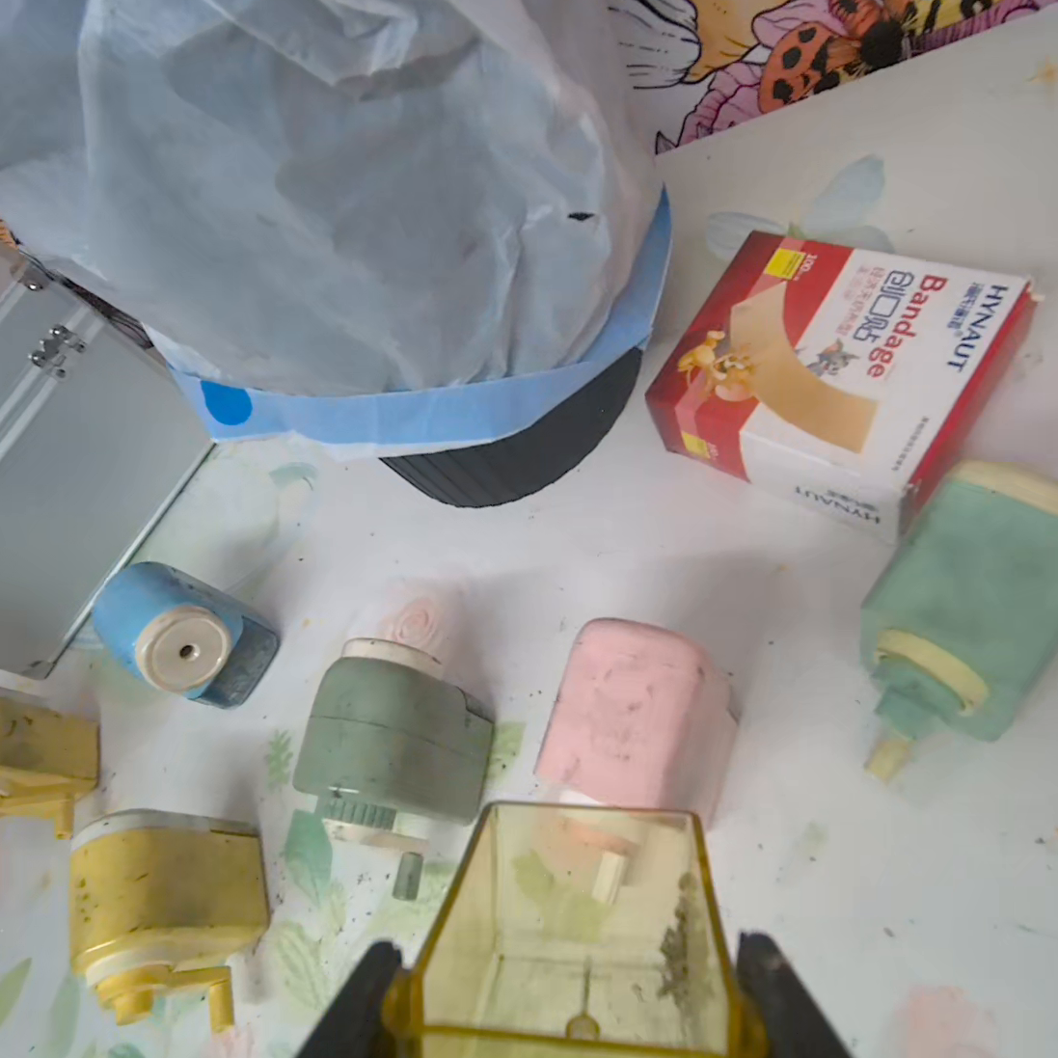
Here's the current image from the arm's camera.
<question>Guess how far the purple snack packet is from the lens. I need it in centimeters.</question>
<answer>Not visible.</answer>
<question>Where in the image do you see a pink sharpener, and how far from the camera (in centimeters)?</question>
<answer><635, 713>, 22.7 cm</answer>
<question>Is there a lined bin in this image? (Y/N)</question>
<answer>Y.</answer>
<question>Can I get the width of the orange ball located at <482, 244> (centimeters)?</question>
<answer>Not in the image.</answer>
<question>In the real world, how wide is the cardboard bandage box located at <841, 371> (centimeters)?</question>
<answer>Approx. 13.2 cm.</answer>
